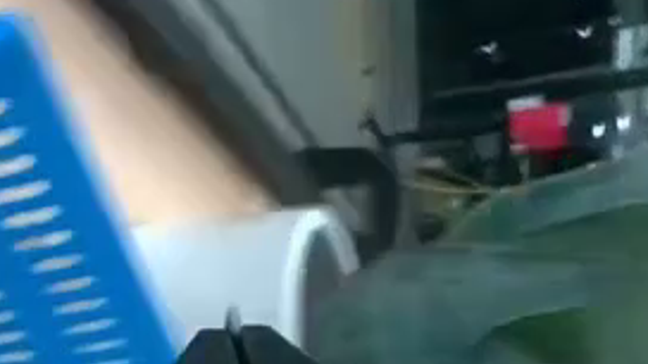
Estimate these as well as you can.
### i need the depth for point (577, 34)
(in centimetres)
approximately 468.7cm

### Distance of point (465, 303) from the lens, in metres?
approximately 0.243m

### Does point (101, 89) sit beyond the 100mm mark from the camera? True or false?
true

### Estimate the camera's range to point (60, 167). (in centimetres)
approximately 16.2cm

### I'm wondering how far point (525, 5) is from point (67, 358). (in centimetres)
approximately 490.1cm

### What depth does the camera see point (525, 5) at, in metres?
approximately 4.829m

